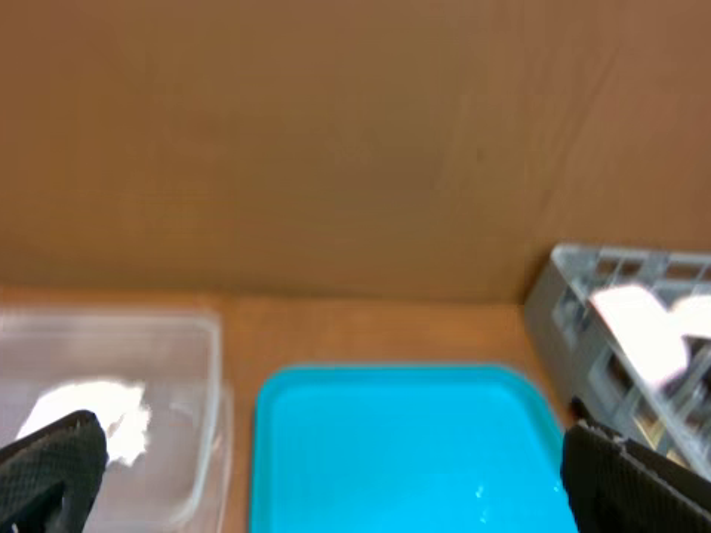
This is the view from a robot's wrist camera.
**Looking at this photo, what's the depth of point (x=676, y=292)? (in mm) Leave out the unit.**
659

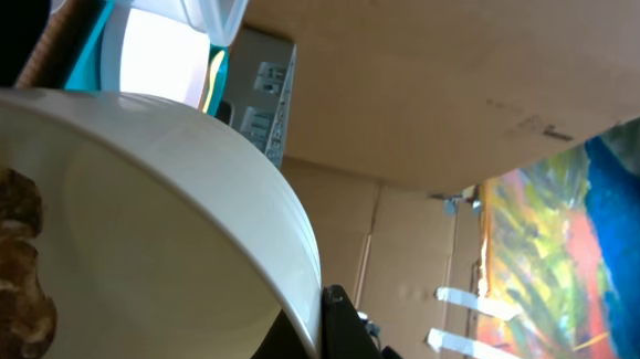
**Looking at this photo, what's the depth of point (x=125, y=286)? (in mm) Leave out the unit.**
127

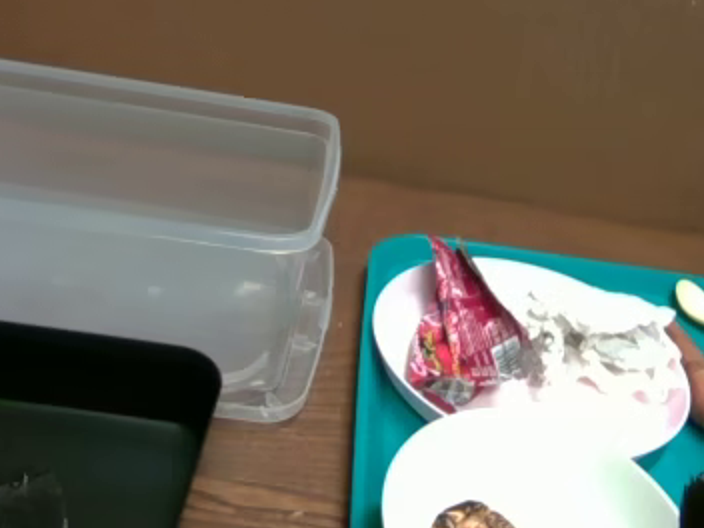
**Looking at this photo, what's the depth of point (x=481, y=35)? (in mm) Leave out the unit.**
540

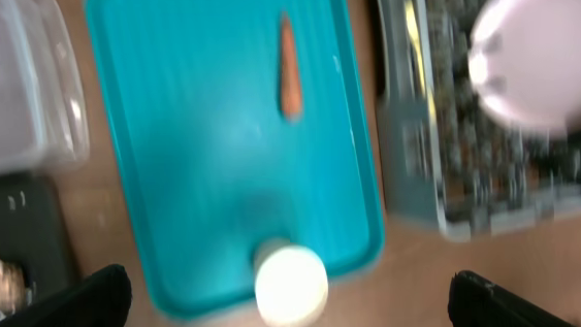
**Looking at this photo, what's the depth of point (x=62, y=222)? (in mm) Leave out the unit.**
368

